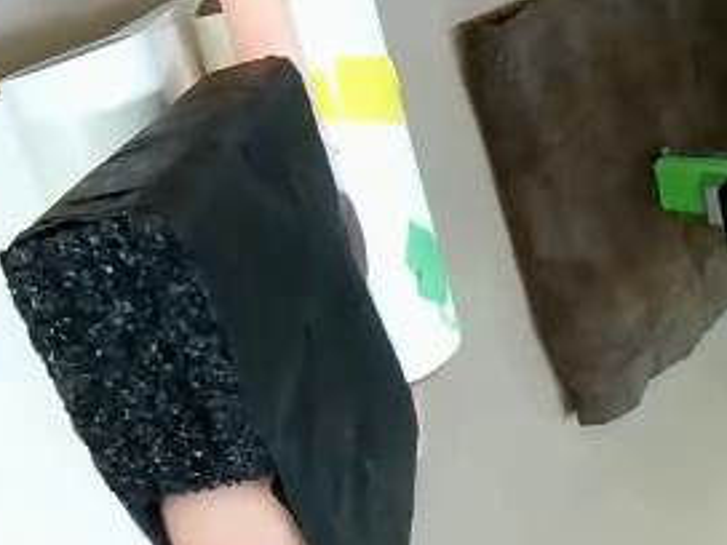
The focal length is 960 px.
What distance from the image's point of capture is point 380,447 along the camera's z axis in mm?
149

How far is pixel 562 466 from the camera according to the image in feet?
1.22

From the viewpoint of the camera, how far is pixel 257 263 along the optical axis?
0.11 metres

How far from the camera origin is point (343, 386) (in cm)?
13.5

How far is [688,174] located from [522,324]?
3.33 inches

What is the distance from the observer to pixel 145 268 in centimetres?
9.2

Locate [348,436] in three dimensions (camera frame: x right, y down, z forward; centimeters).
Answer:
(-0.2, 2.3, 13.3)

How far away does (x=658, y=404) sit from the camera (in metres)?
0.41

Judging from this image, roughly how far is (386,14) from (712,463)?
28.2cm

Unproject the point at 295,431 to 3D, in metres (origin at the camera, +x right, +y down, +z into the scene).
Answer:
(-0.008, 0.018, 0.110)

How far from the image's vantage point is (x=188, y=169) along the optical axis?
105 millimetres

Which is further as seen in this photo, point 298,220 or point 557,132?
point 557,132

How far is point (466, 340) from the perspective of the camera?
333 mm

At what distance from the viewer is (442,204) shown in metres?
0.32

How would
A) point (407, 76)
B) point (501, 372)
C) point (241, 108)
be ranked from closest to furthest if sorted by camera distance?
point (241, 108) < point (407, 76) < point (501, 372)

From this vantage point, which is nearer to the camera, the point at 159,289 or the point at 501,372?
the point at 159,289

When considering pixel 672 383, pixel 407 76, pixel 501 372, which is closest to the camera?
pixel 407 76

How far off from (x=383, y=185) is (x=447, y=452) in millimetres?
137

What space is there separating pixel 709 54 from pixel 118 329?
356 mm

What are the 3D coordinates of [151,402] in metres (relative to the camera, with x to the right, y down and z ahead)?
(-0.022, 0.013, 0.098)

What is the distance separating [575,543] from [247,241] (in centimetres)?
31.5

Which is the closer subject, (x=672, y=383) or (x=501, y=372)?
(x=501, y=372)
